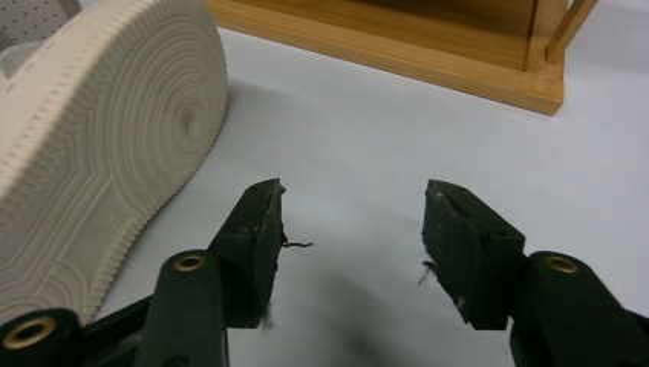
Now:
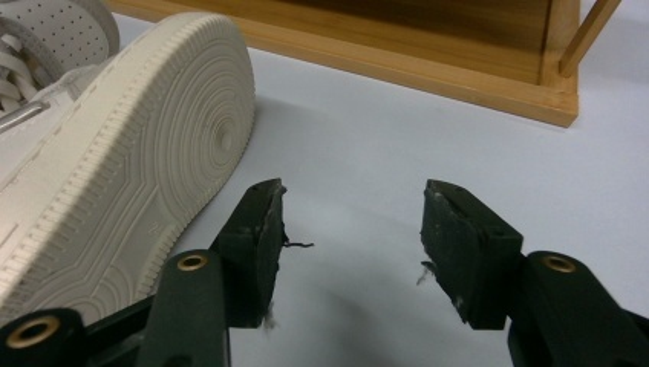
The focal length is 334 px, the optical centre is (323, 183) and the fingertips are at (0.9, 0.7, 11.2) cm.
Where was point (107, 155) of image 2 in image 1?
[46, 141]
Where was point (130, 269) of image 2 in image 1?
[83, 266]
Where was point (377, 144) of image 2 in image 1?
[360, 133]
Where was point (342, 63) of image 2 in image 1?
[321, 46]
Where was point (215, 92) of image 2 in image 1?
[177, 74]
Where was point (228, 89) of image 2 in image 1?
[195, 71]
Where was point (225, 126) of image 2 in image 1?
[192, 111]
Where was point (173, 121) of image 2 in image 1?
[128, 105]
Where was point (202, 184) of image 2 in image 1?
[167, 173]
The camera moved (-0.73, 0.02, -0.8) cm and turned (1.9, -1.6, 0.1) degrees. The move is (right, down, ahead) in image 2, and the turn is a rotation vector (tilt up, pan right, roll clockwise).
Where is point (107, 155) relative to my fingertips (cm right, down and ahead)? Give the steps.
In image 1: (46, 141)
Lens distortion: small
Corrected for the turn = (46, 141) rotated by (-1.9, 1.6, -0.1) degrees = (62, 153)
Parallax in x = 62 - 107 = -45 px
Pixels from centre = 62 - 323 = -261 px
Depth = (focal length · move right - pixels from centre · move ahead) / parallax = (334 · (-0.73) - (-261) · (-0.8)) / (-45) = (-243.82 - 208.8) / (-45) = -452.62 / (-45) = 10.1 cm
Right of the camera = (x - centre x) · depth / focal length = (107 - 323) · 10.1 / 334 = -6.5 cm
Down from the camera = (y - centre y) · depth / focal length = (155 - 183) · 10.1 / 334 = -0.8 cm
From the fingertips = (right, down, depth) - fingertips = (-6.5, -0.8, 10.1) - (0.9, 0.7, 11.2) = (-7.4, -1.5, -1.1) cm
Between the fingers? no
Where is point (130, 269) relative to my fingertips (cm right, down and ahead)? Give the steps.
In image 1: (83, 266)
Lens distortion: small
Corrected for the turn = (83, 266) rotated by (-1.9, 1.6, -0.1) degrees = (95, 277)
Parallax in x = 95 - 130 = -35 px
Pixels from centre = 95 - 323 = -228 px
Depth = (focal length · move right - pixels from centre · move ahead) / parallax = (334 · (-0.73) - (-228) · (-0.8)) / (-35) = (-243.82 - 182.4) / (-35) = -426.22 / (-35) = 12.2 cm
Right of the camera = (x - centre x) · depth / focal length = (130 - 323) · 12.2 / 334 = -7.0 cm
Down from the camera = (y - centre y) · depth / focal length = (269 - 183) · 12.2 / 334 = 3.1 cm
From the fingertips = (right, down, depth) - fingertips = (-7.0, 3.1, 12.2) - (0.9, 0.7, 11.2) = (-7.9, 2.4, 1.0) cm
Between the fingers? no
